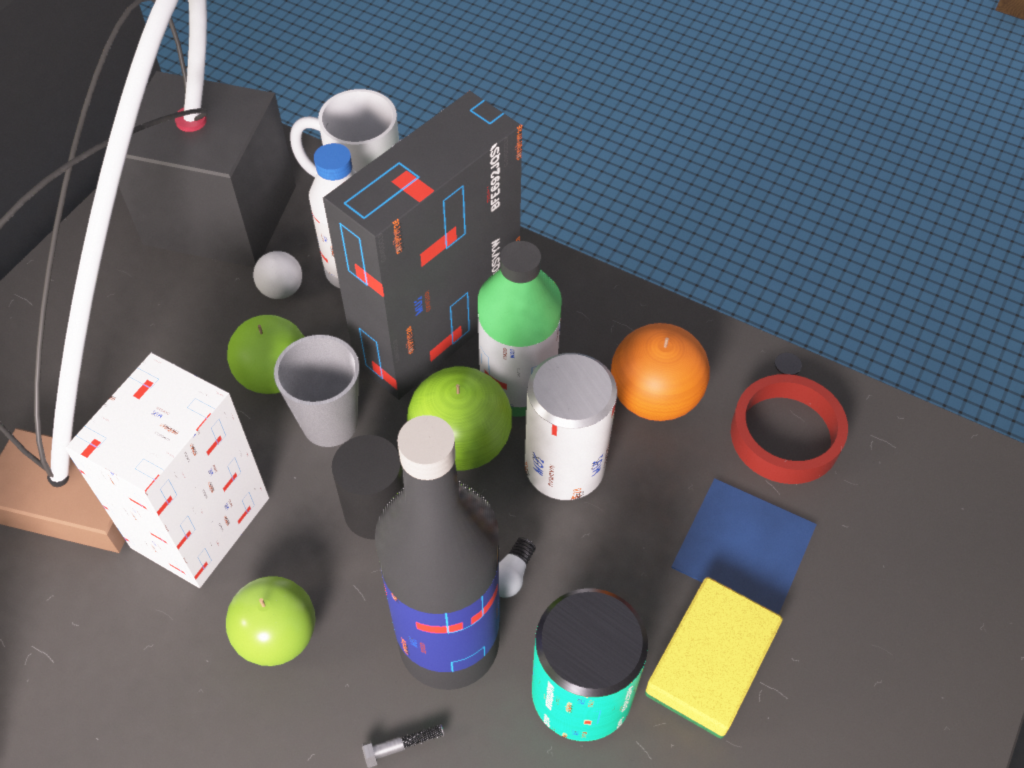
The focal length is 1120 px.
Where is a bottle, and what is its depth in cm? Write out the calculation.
Position in the image: (517, 321)
Edge pixels: (479, 328), (559, 328)
Apparent span = 559 - 479 = 80 px
Actual span ~ 6.2 cm
Depth = focal length * actual span / apparent span = 1120 * 6.2 / 80 = 86.8 cm
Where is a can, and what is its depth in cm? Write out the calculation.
Position in the image: (568, 425)
Edge pixels: (526, 424), (611, 428)
Apparent span = sqrt((611 - 526)**2 + (428 - 424)**2) = 85 px
Actual span ~ 6.4 cm
Depth = focal length * actual span / apparent span = 1120 * 6.4 / 85 = 84.3 cm
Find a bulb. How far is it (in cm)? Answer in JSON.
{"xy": [514, 567], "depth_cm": 85.0}
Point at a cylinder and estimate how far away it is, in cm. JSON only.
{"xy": [366, 480], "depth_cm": 83.0}
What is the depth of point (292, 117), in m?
2.406
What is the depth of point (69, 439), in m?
0.852
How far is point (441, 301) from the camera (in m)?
0.911
